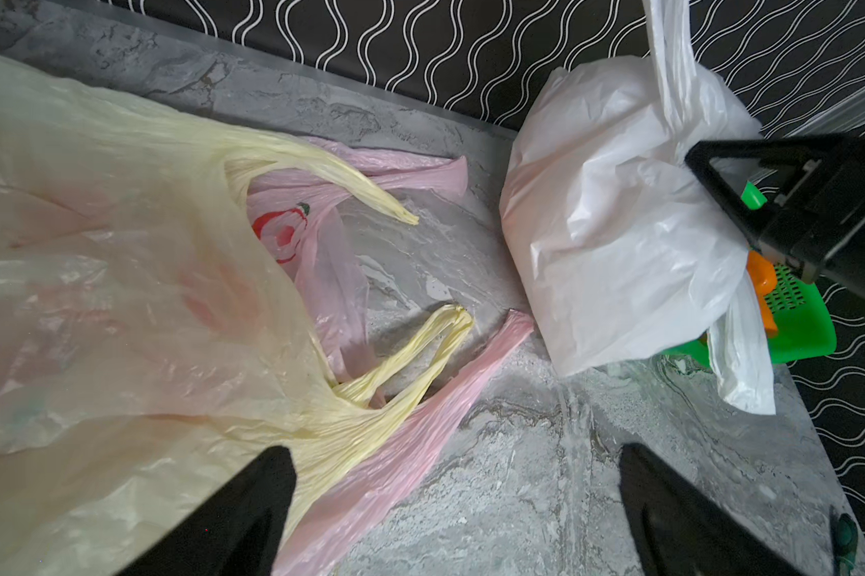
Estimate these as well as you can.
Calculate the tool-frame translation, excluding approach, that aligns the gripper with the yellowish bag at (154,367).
Left 0.159 meters / down 0.033 meters.
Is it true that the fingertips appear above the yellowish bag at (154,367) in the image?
No.
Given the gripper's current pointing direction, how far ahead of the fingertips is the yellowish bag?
About 0.076 meters.
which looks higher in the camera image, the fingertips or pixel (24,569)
The fingertips.
